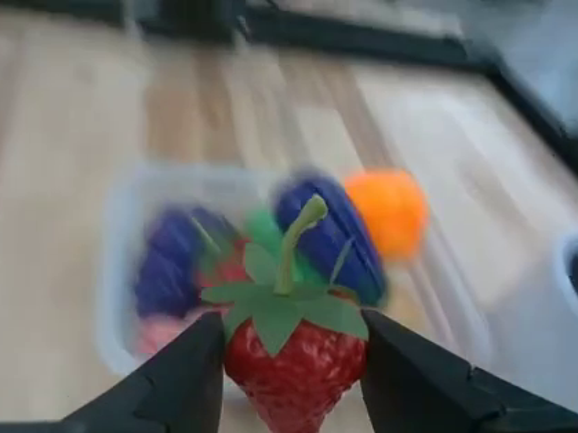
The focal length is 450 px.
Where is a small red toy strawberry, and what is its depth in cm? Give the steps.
Pixel: (295, 330)
Edges: (226, 347), (355, 305)
Apparent size = √((355 - 226)² + (347 - 305)²) = 136 px
Physical size ≈ 2.8 cm
Distance = focal length × physical size / apparent size = 450 × 2.8 / 136 = 9.3 cm
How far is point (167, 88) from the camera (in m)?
0.384
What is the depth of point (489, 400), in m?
0.063
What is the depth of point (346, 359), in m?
0.086
